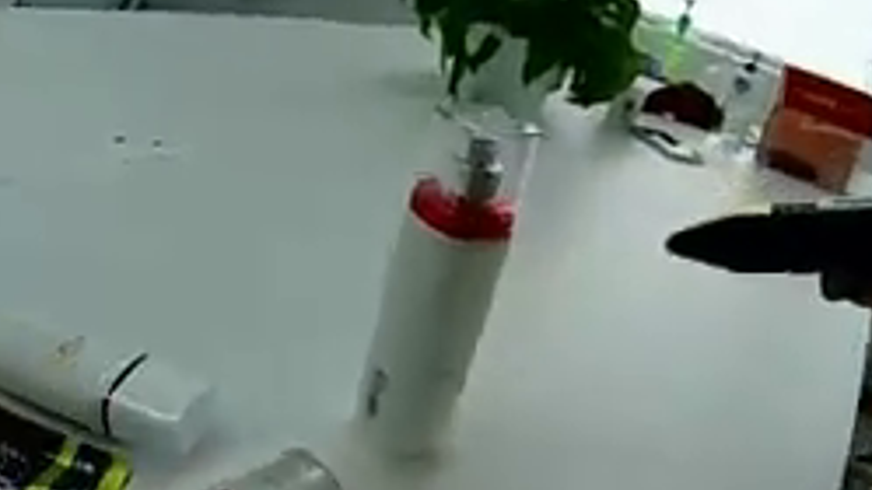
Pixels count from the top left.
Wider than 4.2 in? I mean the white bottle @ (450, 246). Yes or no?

no

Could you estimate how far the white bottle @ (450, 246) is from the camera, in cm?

30.3 cm

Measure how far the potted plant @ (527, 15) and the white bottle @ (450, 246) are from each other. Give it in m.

0.741 m

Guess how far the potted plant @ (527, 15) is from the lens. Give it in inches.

38.9 in

